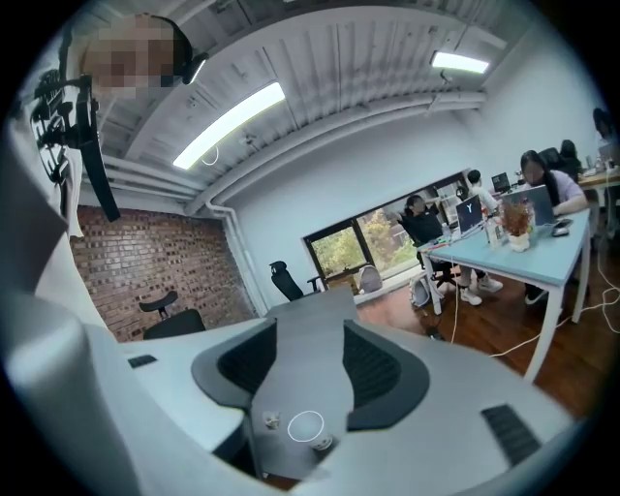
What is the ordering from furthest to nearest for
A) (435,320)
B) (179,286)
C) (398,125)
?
(398,125)
(179,286)
(435,320)

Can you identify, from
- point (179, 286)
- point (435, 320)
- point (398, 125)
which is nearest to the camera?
point (435, 320)

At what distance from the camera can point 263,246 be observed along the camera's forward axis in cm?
256.5

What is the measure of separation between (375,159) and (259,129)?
1.91m

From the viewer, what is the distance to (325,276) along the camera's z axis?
258.8cm

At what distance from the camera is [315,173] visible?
2332mm

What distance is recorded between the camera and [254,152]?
219.1 centimetres

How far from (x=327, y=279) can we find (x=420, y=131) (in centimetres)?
334.4

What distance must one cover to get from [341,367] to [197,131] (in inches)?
97.53

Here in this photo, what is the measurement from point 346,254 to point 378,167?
5.263ft

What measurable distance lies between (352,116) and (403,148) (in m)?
1.27

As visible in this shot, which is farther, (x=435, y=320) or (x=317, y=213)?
(x=317, y=213)

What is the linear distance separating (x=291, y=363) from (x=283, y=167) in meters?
2.69

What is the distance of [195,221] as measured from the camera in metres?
2.06

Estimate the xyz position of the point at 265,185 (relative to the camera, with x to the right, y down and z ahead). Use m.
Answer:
(-0.785, -1.078, 2.470)

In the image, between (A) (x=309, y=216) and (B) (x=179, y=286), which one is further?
(A) (x=309, y=216)

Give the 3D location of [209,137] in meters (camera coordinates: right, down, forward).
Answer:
(-0.874, -0.950, 0.960)

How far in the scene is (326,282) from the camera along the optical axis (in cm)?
251.4

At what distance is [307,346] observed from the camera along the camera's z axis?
1.955 ft

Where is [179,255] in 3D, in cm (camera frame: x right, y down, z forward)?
(-176.3, 13.4, 160.5)

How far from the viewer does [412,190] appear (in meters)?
2.12

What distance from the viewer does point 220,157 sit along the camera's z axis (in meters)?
1.92

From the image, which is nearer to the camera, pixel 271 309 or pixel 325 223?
pixel 271 309
